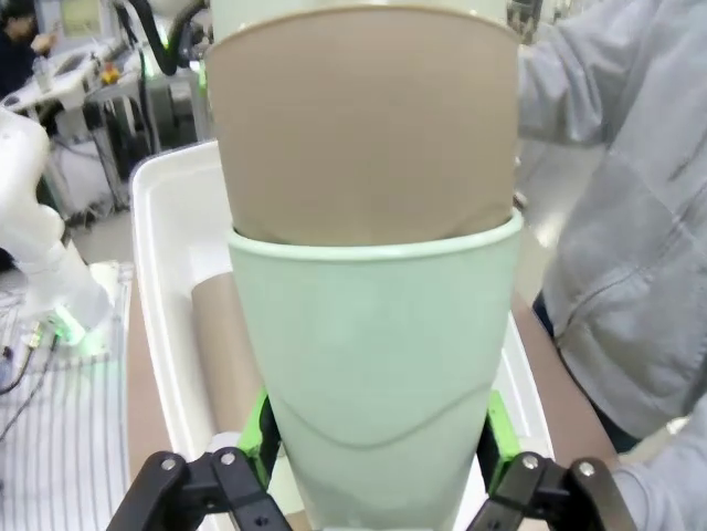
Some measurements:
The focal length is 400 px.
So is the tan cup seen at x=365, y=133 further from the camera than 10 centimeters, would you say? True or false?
False.
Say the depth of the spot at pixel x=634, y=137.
36 centimeters.
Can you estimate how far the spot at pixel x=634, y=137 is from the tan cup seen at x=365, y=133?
47 centimeters.
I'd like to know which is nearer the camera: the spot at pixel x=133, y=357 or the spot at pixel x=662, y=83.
The spot at pixel x=662, y=83.
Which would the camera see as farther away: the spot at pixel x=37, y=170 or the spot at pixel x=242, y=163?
The spot at pixel x=37, y=170.
